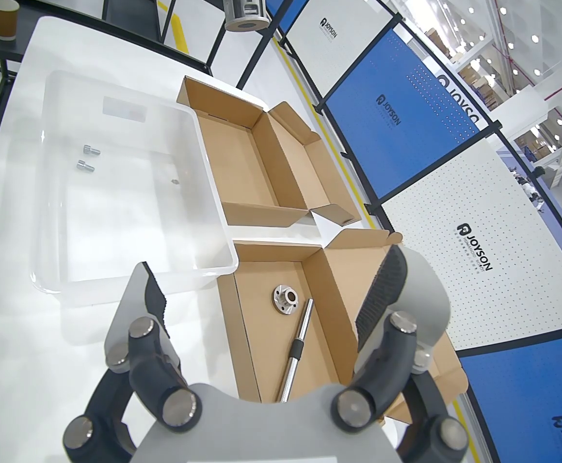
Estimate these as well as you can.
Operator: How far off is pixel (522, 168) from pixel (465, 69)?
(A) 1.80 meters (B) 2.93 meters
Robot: B
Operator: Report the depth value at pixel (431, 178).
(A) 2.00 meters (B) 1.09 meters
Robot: A
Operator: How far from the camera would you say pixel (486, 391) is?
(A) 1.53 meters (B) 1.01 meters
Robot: A
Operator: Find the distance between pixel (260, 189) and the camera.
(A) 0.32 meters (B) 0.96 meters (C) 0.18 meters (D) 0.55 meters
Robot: D
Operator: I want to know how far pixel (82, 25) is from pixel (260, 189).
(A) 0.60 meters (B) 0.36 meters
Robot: A
